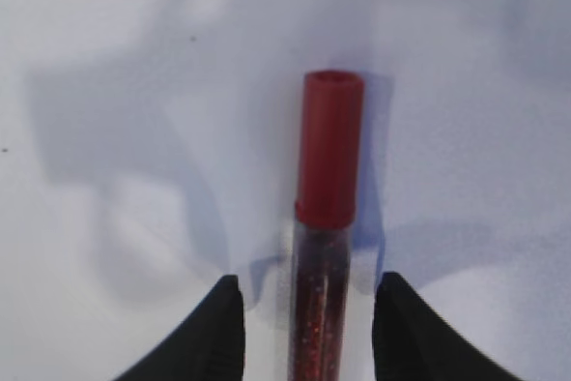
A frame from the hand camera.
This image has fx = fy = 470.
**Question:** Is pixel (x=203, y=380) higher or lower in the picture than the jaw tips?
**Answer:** lower

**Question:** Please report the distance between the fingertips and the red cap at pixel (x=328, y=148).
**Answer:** 4.1 centimeters

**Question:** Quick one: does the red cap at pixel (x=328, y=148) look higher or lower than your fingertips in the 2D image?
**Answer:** higher

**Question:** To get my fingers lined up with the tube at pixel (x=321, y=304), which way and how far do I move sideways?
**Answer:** 0.3 centimeters to the right

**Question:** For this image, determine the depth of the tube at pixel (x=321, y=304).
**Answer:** 11.6 centimeters

